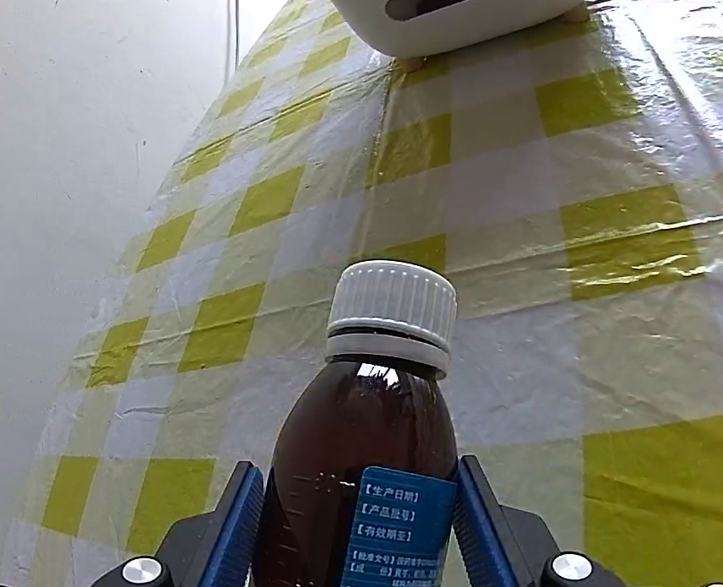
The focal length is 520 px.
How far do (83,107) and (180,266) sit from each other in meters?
0.48

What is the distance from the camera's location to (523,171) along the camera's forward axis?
25.6 centimetres

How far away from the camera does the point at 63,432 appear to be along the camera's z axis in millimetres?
339

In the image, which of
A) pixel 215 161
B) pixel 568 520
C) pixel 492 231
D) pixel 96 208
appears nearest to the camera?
pixel 568 520

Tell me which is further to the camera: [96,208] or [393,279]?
[96,208]

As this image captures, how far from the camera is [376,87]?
1.310 ft

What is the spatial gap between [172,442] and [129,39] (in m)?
0.78

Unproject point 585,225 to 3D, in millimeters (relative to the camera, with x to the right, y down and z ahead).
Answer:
(99, -32, 214)

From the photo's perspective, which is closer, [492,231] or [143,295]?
[492,231]

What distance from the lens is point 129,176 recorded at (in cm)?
73.6

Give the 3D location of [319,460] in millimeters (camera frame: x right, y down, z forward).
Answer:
(-8, 33, 98)

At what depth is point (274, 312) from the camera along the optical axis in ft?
0.94

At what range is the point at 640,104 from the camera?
0.791ft

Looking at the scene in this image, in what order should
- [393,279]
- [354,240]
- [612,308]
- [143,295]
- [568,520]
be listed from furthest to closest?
1. [143,295]
2. [354,240]
3. [612,308]
4. [568,520]
5. [393,279]

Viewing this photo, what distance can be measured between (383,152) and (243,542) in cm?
28.1

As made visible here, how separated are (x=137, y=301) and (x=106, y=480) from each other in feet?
0.52

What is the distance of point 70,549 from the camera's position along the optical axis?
25.9 cm

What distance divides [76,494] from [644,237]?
0.36 m

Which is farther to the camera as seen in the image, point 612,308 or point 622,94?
point 622,94

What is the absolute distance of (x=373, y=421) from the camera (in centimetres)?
10.0

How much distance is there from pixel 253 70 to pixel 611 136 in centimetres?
49.5

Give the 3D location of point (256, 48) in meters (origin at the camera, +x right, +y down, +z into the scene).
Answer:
(-0.148, -0.353, 0.676)

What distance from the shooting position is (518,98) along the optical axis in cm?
29.6
